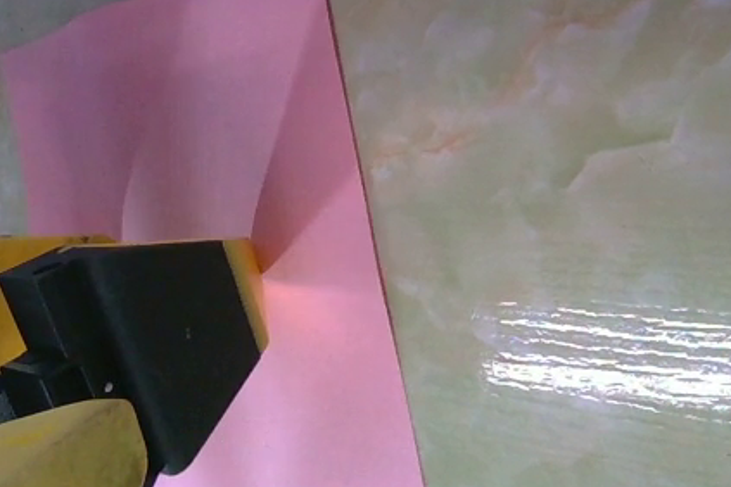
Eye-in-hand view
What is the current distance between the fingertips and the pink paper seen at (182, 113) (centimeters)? 17.3
